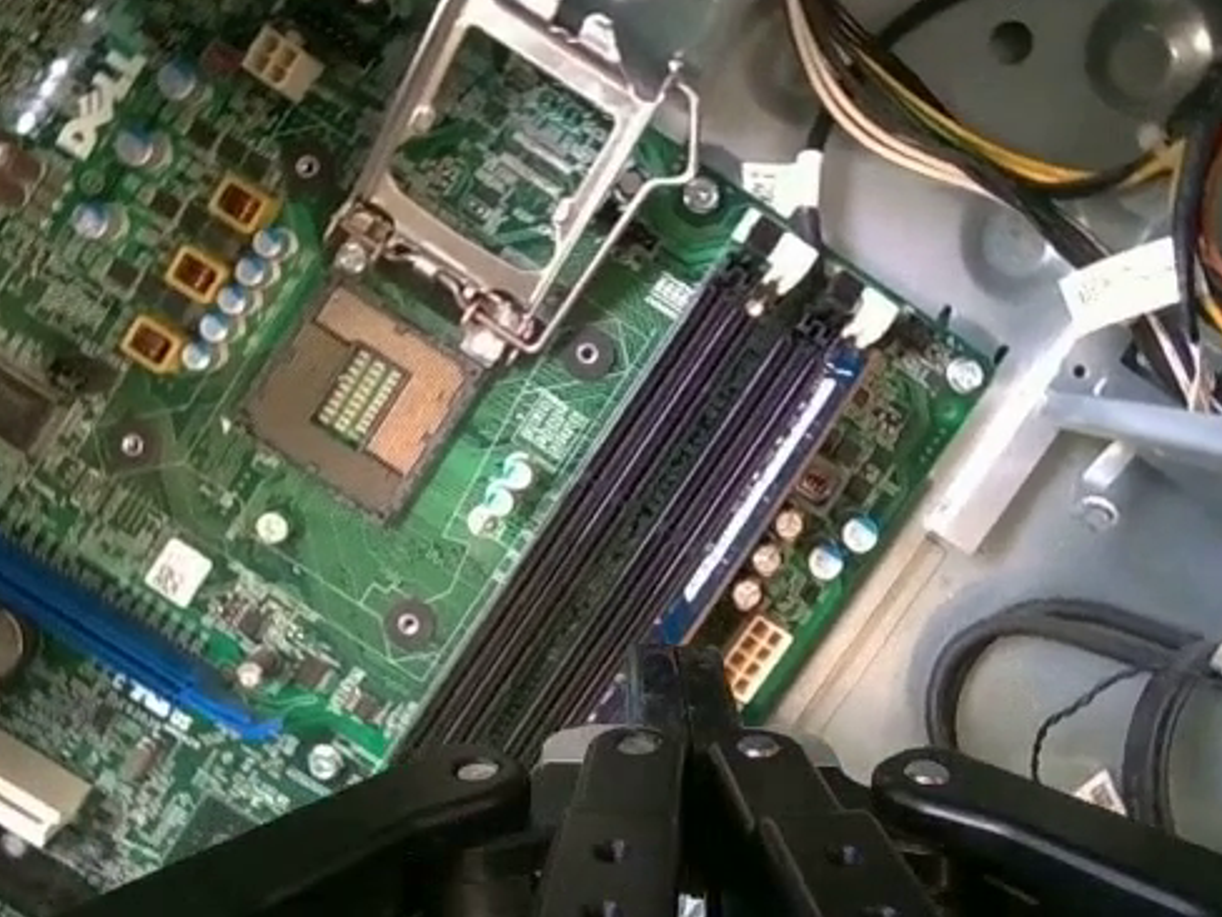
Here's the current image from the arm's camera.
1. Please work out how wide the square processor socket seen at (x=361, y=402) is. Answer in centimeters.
Close to 4.0 cm.
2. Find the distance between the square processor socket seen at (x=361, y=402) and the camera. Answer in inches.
Its depth is about 8.8 in.
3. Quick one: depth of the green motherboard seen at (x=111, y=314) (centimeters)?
22.1 cm.
